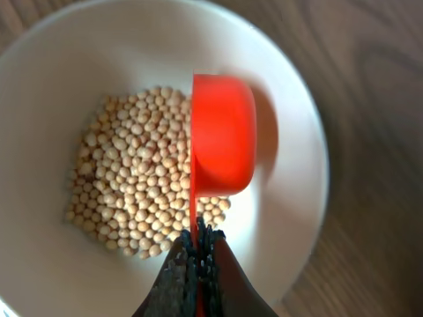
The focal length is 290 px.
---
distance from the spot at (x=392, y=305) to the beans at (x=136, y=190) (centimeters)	21.8
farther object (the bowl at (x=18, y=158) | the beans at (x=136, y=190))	beans
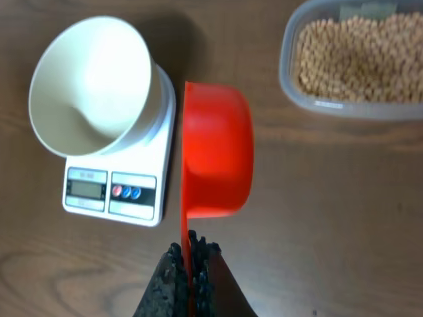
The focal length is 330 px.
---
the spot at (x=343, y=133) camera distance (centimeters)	36.7
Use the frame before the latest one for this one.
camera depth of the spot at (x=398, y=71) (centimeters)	26.2
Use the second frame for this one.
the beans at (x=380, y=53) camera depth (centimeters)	32.1
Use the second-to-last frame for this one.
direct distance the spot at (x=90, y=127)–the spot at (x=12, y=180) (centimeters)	5.8
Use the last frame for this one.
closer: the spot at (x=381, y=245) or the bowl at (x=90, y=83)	spot at (x=381, y=245)
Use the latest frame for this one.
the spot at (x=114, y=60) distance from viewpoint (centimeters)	41.5
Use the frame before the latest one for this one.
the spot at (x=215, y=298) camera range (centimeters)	6.2
